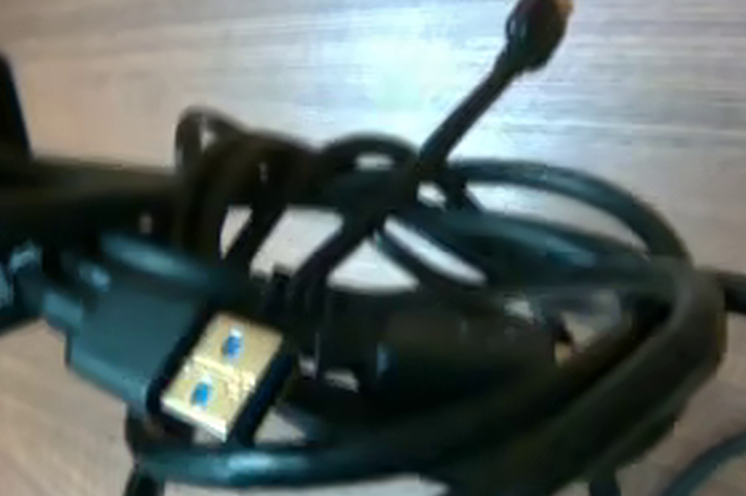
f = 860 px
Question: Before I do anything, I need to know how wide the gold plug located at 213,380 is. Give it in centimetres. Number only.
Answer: 1.1

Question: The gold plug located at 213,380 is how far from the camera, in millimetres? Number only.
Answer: 125

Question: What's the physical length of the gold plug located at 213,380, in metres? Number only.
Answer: 0.017

